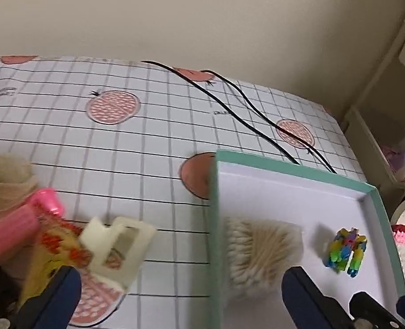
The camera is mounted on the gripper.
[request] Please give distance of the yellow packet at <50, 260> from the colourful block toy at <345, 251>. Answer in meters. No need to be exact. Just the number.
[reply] 0.25
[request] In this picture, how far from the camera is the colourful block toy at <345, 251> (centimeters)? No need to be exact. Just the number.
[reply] 22
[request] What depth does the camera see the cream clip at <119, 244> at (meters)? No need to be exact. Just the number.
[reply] 0.18
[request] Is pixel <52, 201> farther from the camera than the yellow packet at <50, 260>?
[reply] yep
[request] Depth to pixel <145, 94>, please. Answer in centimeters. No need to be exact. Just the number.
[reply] 35
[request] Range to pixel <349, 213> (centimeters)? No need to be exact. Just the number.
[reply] 31
